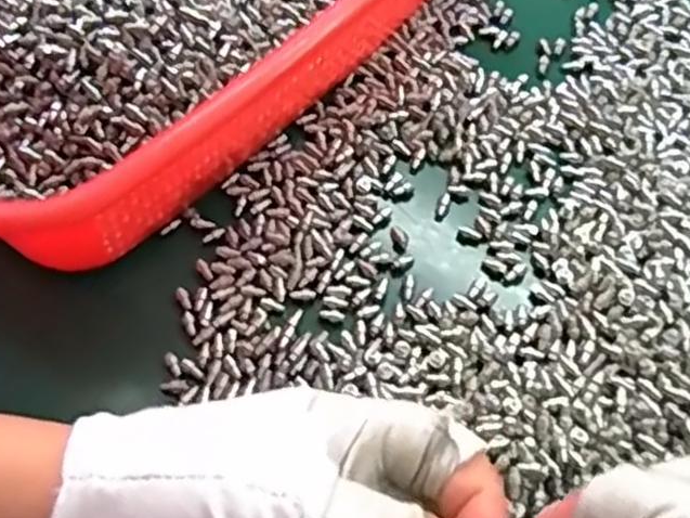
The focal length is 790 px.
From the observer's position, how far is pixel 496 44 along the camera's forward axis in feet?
1.25

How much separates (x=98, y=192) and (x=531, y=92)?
0.678 ft

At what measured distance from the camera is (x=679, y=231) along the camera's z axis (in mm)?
323

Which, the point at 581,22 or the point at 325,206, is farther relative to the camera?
the point at 581,22

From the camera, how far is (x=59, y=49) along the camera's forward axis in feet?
1.03

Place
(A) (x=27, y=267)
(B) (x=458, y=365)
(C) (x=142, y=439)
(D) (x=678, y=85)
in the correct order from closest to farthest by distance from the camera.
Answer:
(C) (x=142, y=439) → (B) (x=458, y=365) → (A) (x=27, y=267) → (D) (x=678, y=85)

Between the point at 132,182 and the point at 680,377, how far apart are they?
0.20m

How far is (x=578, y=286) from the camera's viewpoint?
0.31m

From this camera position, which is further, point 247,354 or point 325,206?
point 325,206

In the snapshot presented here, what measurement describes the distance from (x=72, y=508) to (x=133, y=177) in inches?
4.20

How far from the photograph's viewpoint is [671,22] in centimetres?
38.6

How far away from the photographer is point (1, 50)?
320 mm

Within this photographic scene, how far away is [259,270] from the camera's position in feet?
1.04

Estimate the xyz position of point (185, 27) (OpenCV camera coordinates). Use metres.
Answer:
(-0.068, -0.098, 0.326)

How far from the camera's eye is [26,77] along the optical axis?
1.041 ft

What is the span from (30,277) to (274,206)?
0.354ft

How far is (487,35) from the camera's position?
382mm

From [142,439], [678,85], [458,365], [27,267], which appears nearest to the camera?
[142,439]

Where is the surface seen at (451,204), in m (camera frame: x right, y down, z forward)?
(0.044, -0.024, 0.337)

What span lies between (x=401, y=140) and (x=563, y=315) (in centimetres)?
10.3

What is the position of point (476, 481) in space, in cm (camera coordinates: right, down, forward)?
(3.5, 6.0, 22.0)

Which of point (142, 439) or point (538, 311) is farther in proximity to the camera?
point (538, 311)
